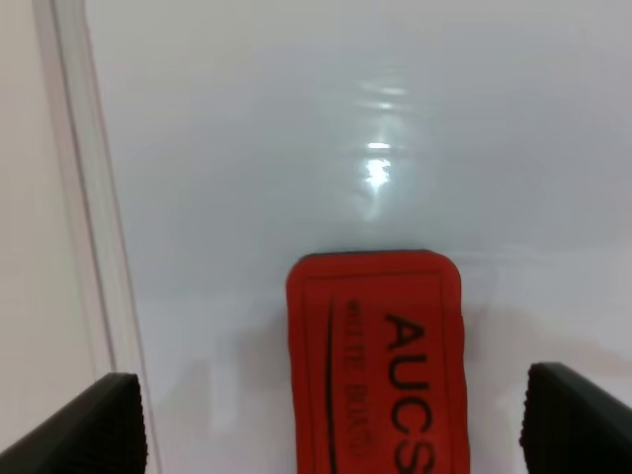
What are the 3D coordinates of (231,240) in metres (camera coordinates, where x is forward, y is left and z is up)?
(0.185, 0.026, -0.002)

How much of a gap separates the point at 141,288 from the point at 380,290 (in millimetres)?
73

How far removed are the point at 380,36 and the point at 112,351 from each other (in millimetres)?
127

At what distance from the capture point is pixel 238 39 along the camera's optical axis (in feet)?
0.592

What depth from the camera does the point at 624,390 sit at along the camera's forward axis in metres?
0.193

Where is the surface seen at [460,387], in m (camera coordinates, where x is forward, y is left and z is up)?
(0.175, -0.042, -0.045)

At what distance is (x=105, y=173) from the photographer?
183mm

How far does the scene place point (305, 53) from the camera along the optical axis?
18.2cm

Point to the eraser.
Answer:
(374, 347)

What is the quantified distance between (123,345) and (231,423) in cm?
4.1

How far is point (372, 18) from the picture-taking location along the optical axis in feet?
0.599

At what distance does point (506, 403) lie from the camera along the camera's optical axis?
19.3 cm

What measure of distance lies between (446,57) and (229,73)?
0.218 feet

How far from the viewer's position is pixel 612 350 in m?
0.192

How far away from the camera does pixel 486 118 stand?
0.186 m
